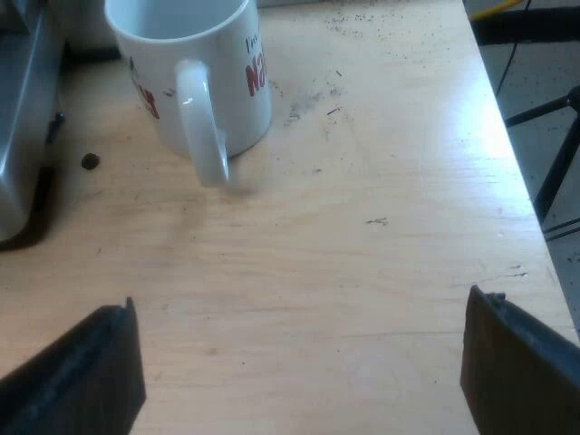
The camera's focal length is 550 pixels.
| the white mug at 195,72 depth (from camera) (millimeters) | 288 |
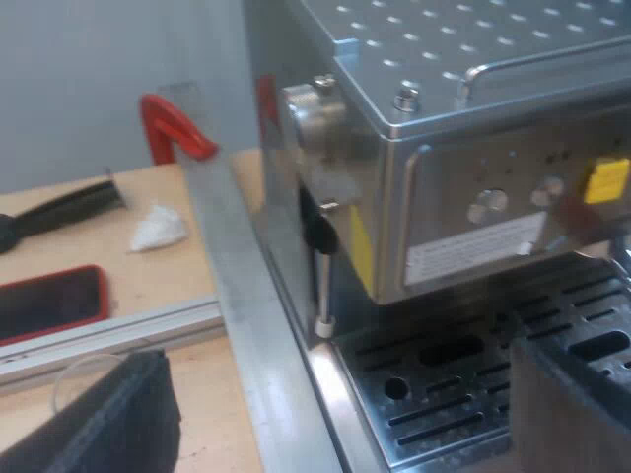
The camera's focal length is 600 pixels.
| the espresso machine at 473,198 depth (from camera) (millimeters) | 252 |
